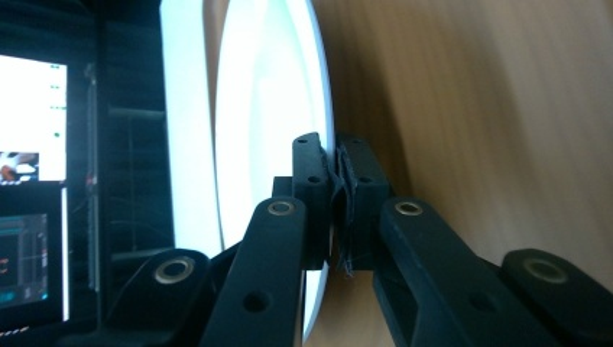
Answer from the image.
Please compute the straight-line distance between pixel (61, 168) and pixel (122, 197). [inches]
Approximately 11.6 in

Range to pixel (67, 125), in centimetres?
Approximately 128.8 cm

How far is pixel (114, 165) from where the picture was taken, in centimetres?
Approximately 149.6 cm

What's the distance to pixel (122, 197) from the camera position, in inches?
Approximately 58.6 in

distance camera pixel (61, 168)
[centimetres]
Approximately 124.8 cm

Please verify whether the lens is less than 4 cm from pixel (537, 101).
Nope

